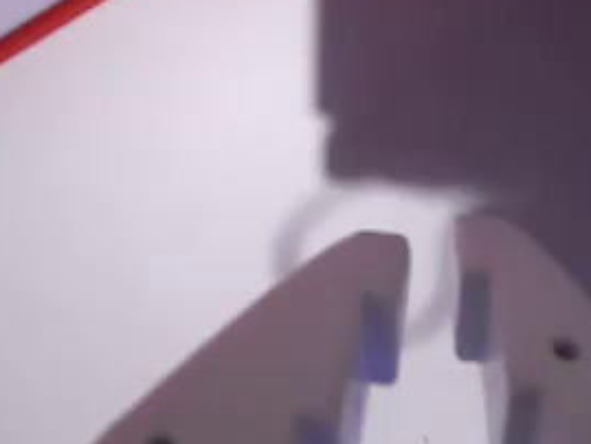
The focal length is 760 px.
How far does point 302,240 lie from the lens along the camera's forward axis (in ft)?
0.400

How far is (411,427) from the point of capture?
0.434ft

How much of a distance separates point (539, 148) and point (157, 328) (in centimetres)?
6.9

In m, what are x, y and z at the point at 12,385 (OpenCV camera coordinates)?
(-0.048, 0.028, 0.139)

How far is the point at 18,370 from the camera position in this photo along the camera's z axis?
13.8cm

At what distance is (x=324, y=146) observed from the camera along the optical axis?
0.116 metres

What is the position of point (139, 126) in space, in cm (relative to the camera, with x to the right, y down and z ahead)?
(-2.4, -1.5, 11.8)

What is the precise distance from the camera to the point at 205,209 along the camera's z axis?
12.1 centimetres

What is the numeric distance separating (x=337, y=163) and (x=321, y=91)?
0.012 metres

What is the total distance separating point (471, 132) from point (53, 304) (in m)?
0.074

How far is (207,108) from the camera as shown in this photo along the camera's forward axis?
0.115 m

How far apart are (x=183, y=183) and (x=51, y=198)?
2.1 centimetres

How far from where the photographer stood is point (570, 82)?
0.350 feet

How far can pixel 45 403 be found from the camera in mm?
140

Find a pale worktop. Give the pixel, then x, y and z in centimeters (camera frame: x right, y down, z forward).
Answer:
[97, 251], at (-3.2, 0.5, 12.6)
